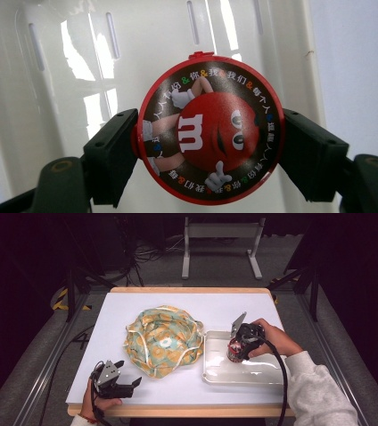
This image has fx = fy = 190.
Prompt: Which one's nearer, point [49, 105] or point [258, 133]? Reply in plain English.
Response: Weighing point [49, 105] against point [258, 133] for camera distance, the nearer is point [258, 133].

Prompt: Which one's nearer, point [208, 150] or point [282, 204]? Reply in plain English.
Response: Weighing point [208, 150] against point [282, 204] for camera distance, the nearer is point [208, 150].

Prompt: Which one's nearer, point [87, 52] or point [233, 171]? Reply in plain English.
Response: Weighing point [87, 52] against point [233, 171] for camera distance, the nearer is point [233, 171].

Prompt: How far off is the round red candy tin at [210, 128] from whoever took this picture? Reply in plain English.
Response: Looking through the camera, the round red candy tin at [210, 128] is about 7.7 cm away.

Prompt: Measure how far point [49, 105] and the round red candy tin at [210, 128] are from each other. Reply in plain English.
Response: The round red candy tin at [210, 128] lies at a distance from point [49, 105] of about 13.7 cm.

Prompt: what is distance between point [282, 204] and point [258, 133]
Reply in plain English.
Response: The distance separating point [282, 204] and point [258, 133] is roughly 13.9 cm.

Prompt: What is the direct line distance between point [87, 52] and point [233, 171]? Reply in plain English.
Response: The distance separating point [87, 52] and point [233, 171] is roughly 13.9 cm.

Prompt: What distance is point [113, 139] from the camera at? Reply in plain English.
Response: The distance between the lens and point [113, 139] is 7.0 cm.

